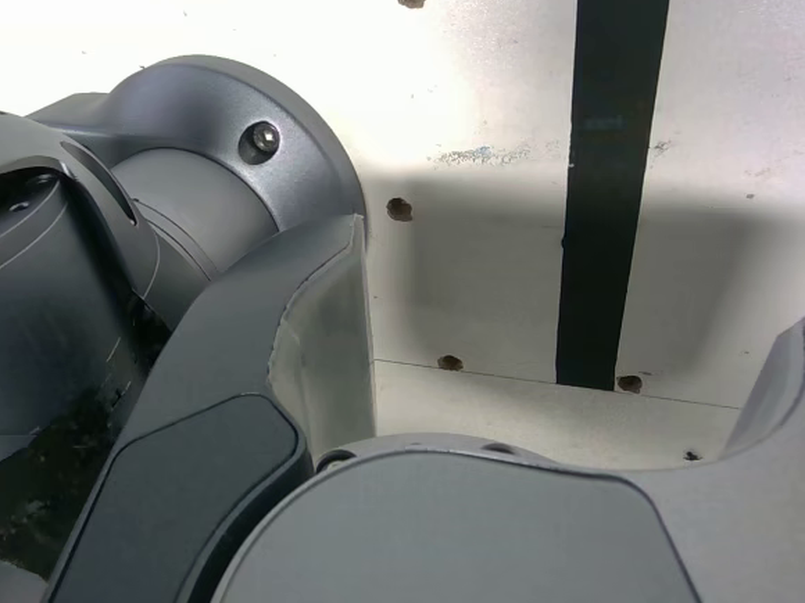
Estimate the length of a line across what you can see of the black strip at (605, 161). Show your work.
Real span ≈ 2.0 cm
Edge pixels: (569, 159), (645, 164)
Span in pixels = √((645 − 569)² + (164 − 159)²) = 76 px
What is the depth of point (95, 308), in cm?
11.1
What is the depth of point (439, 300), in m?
0.198
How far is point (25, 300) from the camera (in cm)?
9.7
